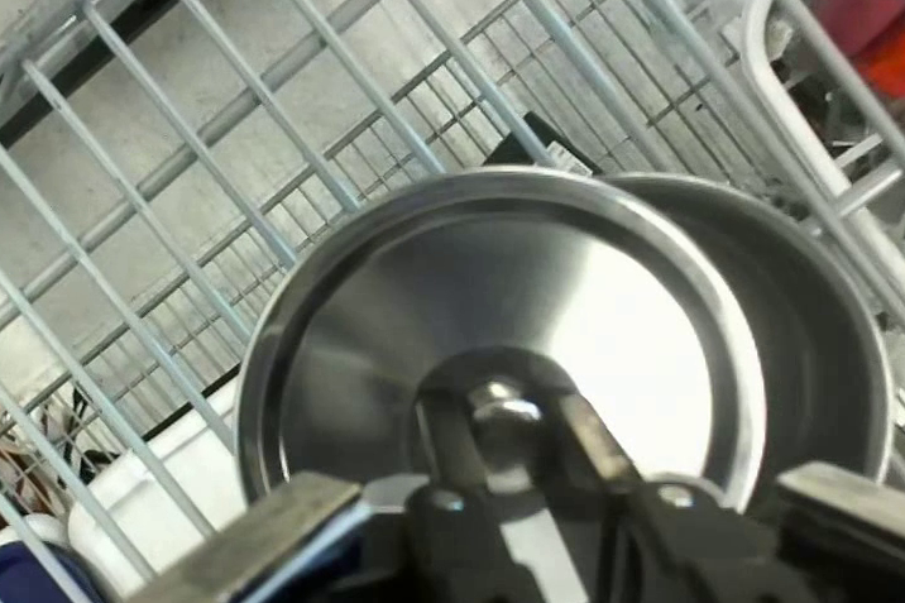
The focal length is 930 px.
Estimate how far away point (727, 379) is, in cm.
18.4
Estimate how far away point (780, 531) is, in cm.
12.2
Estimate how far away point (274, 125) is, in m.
0.913
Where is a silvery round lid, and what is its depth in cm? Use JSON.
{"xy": [507, 268], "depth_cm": 18.7}
